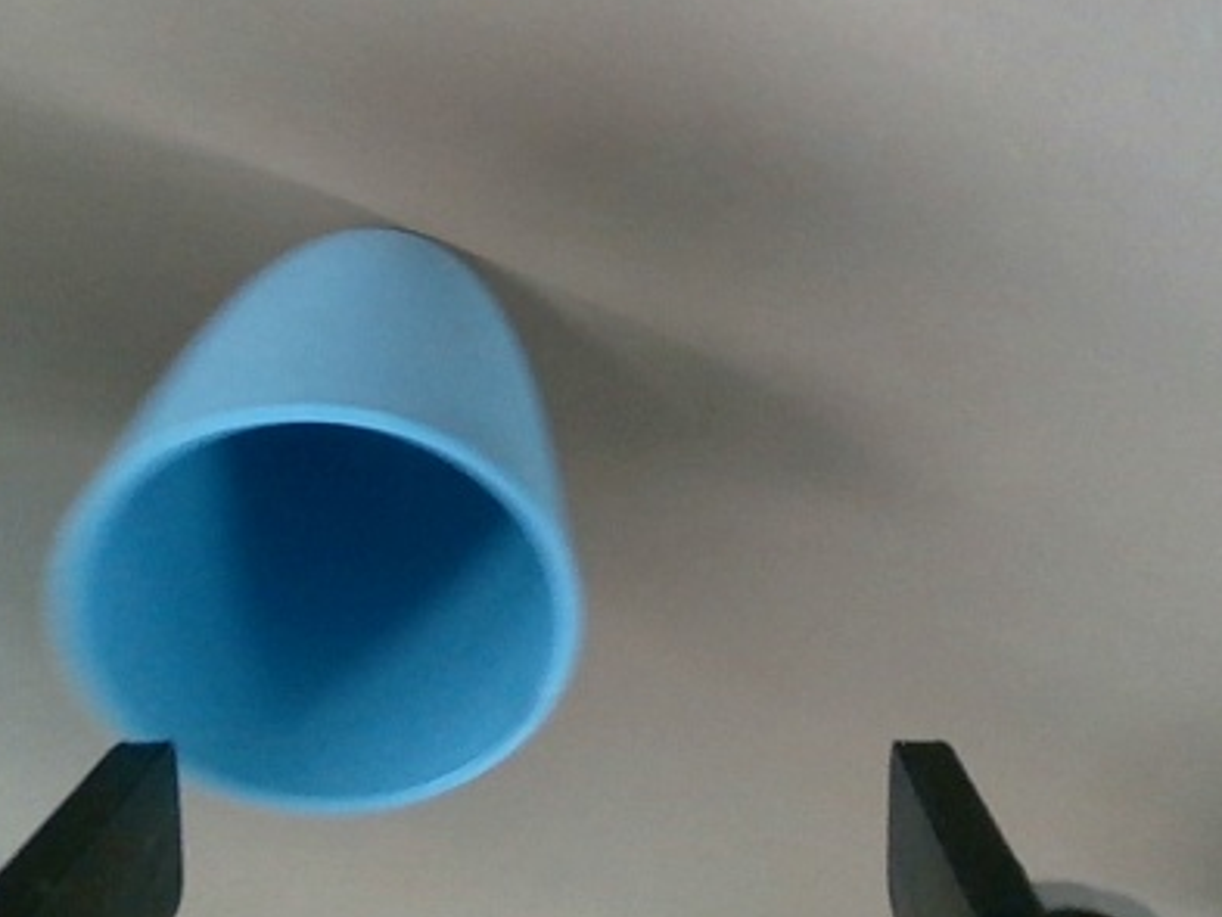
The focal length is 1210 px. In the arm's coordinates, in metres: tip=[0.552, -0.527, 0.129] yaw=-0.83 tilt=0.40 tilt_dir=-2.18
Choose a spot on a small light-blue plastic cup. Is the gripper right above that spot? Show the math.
Small light-blue plastic cup: pixel (393, 663)
Going straight down, the gripper lands at: (526, 589)
Error right in the picture ~ -0.026 m
Error up in the picture ~ -0.028 m
Picture right, in the arm's axes = (cos(yaw), sin(yaw)) = (cos(-0.83), sin(-0.83)) = (0.675, -0.738)
Picture up, in the arm's axes = (-sin(yaw), cos(yaw)) = (0.738, 0.675)
Move = error right * picture right + error up * picture up = -0.026 * (0.675, -0.738) + (-0.028) * (0.738, 0.675) = (-0.038, 0.000) m
Goal = tip + move = (0.552, -0.527) + (-0.038, 0.000) = (0.514, -0.527) m
Distance to move = sqrt((-0.038)**2 + 0.000**2) = 0.038 m
Lined up (within 0.02 m)? 0.038 >= 0.02, so no
